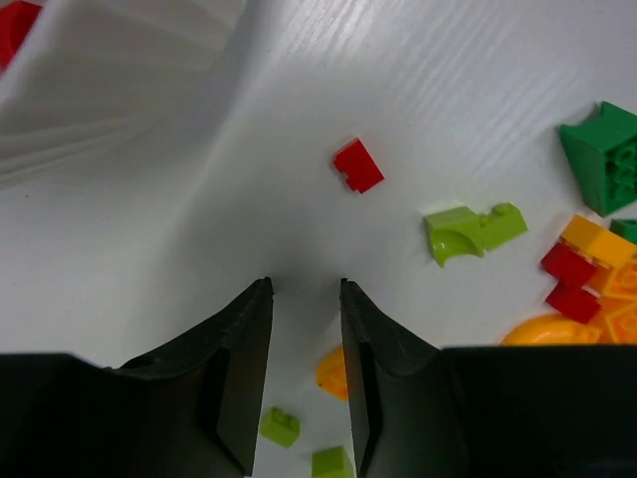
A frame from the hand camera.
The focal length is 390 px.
After turning the picture upside down, would the dark green lego @ (600,146) end up nearer the top edge than the orange curved lego @ (551,329)? -> no
After rotating the image 180 degrees, does the dark green lego @ (600,146) appear to the left of the green brick @ (280,427)? -> yes
Suppose the image is mirrored top-to-bottom; is the dark green lego @ (600,146) then positioned lower in it than the orange curved lego @ (551,329)? -> yes
Reading the picture like a line of English text, which of the dark green lego @ (600,146) or the green brick @ (280,427) would you reach first? -> the green brick
From which side should air be blown at the orange curved lego @ (551,329) to move it toward the photo's middle, right or left? -> right
